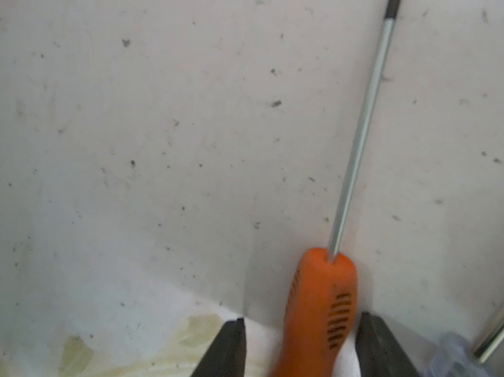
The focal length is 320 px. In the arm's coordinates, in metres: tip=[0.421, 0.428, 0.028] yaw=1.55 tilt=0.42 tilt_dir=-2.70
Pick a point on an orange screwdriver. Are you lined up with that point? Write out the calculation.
Orange screwdriver: at (316, 320)
Where the gripper would land: (300, 339)
Offset right in the picture ~ 0.005 m
Offset up in the picture ~ 0.010 m
Picture right, in the arm's axes = (cos(yaw), sin(yaw)) = (cos(1.55), sin(1.55)) = (0.021, 1.000)
Picture up, in the arm's axes = (-sin(yaw), cos(yaw)) = (-1.000, 0.021)
Move = offset right * picture right + offset up * picture up = 0.005 * (0.021, 1.000) + 0.010 * (-1.000, 0.021) = (-0.010, 0.005) m
Goal = tip + move = (0.421, 0.428) + (-0.010, 0.005) = (0.411, 0.433) m
Distance to move = sqrt((-0.010)**2 + 0.005**2) = 0.011 m
Lined up (within 0.02 m)? 0.011 < 0.02, so yes
